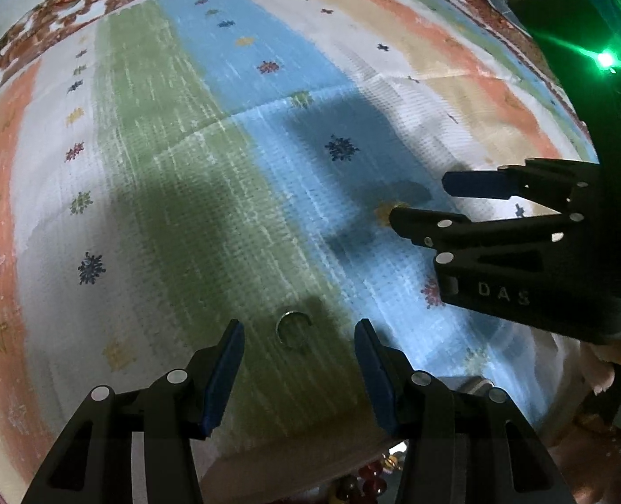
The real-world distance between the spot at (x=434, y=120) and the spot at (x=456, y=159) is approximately 4.6 cm.
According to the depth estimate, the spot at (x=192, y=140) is 17.3 cm from the camera.
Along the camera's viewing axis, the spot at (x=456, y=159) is 20.2 cm out.
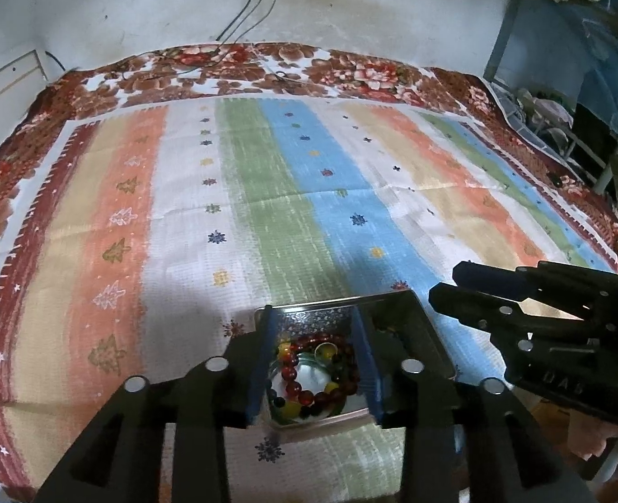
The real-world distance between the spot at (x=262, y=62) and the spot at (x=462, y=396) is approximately 102.8 cm.
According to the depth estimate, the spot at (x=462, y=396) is 6.1 cm from the camera.
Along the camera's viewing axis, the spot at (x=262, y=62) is 79.2 cm out.
